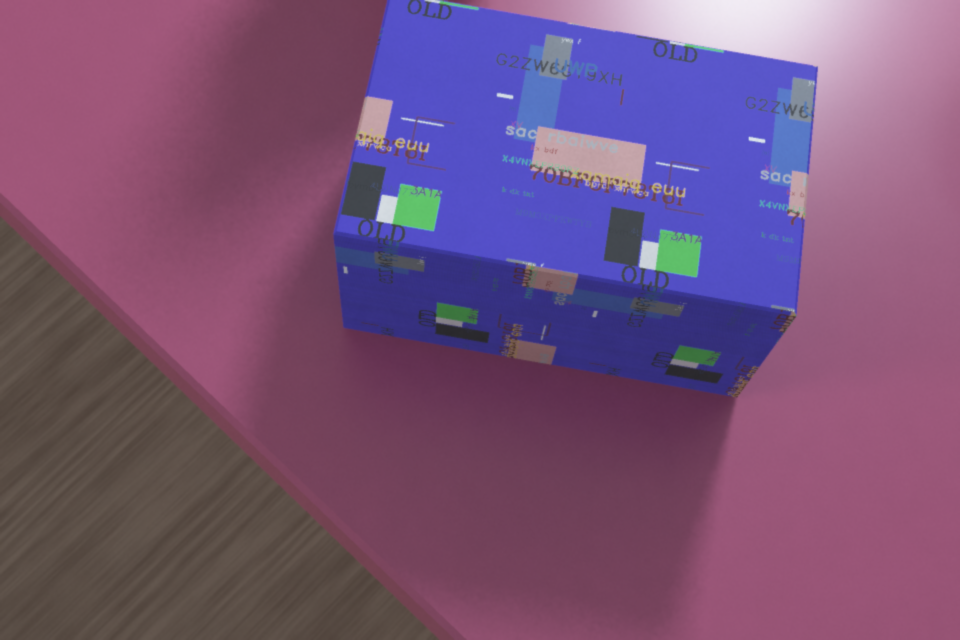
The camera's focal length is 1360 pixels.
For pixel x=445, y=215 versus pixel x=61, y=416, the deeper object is pixel x=61, y=416.
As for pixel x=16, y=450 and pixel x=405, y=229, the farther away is pixel x=16, y=450.
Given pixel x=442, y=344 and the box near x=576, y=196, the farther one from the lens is pixel x=442, y=344.
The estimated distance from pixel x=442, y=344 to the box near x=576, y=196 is 77 mm.
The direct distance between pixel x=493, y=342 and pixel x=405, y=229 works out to 64 mm.
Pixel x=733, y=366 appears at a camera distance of 389 mm.
